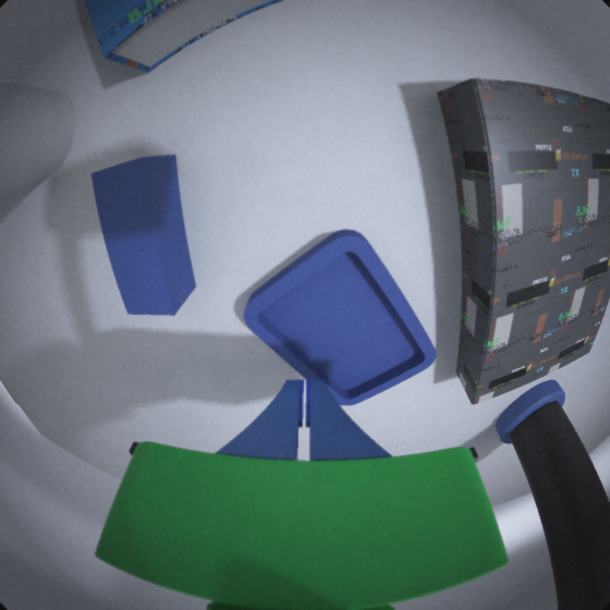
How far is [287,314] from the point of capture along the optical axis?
14.3cm

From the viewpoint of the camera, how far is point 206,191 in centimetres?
11.2

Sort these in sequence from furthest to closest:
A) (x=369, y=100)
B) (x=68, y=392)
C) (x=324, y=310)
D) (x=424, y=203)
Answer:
(x=68, y=392)
(x=324, y=310)
(x=424, y=203)
(x=369, y=100)

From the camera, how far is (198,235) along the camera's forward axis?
124 mm

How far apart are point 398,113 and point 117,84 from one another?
0.141 m

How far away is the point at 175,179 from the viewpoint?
106 mm

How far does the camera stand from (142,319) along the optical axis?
0.503ft

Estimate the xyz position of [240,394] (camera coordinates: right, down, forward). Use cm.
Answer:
(-4.8, 6.7, 18.7)

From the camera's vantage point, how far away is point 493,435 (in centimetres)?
23.0

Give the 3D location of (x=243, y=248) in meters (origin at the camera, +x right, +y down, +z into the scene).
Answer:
(-0.031, -0.028, 0.127)

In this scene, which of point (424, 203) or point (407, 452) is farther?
point (407, 452)

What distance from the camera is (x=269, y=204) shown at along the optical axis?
11.6 cm

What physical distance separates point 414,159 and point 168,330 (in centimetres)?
17.1

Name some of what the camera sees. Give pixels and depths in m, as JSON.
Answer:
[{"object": "book", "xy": [527, 228], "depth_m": 0.082}, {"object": "block", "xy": [145, 233], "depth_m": 0.093}, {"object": "tray", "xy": [341, 320], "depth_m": 0.145}]

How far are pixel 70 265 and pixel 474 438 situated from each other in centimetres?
40.8

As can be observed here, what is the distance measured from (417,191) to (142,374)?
228 mm

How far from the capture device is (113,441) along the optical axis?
0.273m

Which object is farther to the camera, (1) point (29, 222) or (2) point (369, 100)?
(1) point (29, 222)
